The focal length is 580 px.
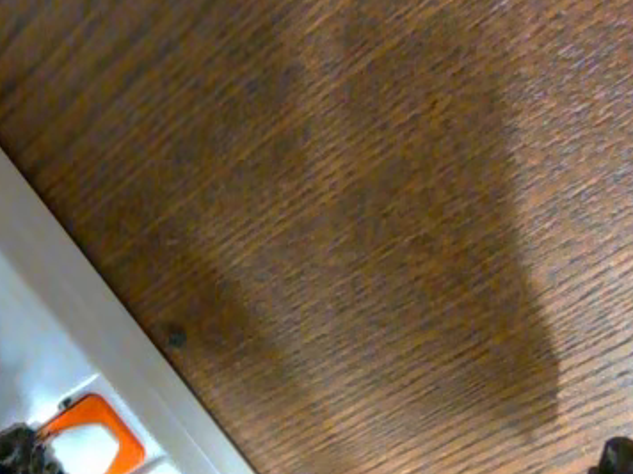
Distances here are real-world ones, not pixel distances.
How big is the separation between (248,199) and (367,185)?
23mm

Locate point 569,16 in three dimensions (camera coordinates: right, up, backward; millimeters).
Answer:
(40, 35, -91)

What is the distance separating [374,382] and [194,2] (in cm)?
7.8

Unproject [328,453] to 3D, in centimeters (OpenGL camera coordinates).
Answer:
(0.3, -4.6, -12.1)

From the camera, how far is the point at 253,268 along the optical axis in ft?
0.371

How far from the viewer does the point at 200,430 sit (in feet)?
0.376

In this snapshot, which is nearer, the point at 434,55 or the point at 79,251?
the point at 434,55

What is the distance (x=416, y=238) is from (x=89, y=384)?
0.207 feet

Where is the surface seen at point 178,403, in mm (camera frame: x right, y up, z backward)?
(-27, -33, -114)

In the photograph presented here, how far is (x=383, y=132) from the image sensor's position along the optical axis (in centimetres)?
10.1

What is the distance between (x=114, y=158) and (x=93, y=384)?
4.3 cm

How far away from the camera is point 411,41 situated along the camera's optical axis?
9.6cm

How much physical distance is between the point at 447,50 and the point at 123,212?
0.224 ft

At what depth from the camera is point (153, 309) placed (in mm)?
120

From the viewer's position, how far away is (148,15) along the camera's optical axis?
0.104 metres

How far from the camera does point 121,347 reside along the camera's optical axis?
110 millimetres

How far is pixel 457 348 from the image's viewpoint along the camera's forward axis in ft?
0.357

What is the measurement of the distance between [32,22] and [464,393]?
0.108 m

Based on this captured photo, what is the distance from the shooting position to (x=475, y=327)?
0.107m
